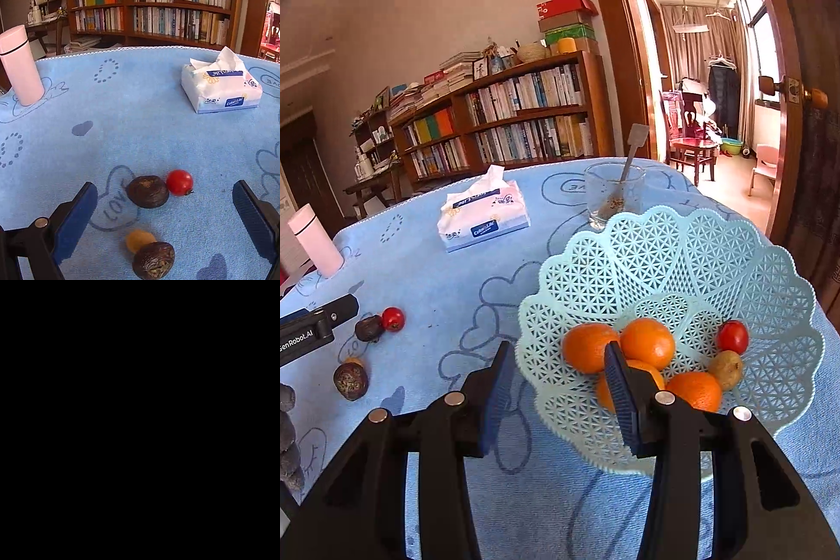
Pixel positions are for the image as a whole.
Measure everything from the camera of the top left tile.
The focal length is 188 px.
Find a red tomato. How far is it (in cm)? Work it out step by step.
Pixel: (179, 182)
Edges: (166, 183), (193, 183)
Span in pixels = 193 - 166 = 27 px
Actual span ≈ 2.9 cm
Depth = focal length * actual span / span in pixels = 188 * 2.9 / 27 = 20.2 cm
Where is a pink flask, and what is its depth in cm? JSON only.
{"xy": [19, 67], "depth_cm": 25.4}
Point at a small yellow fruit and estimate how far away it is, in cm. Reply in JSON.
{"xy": [137, 240], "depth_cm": 14.4}
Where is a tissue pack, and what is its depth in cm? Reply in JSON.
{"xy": [220, 90], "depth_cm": 27.4}
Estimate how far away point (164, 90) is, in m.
0.332
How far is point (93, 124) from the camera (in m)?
0.265
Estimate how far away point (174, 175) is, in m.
0.192
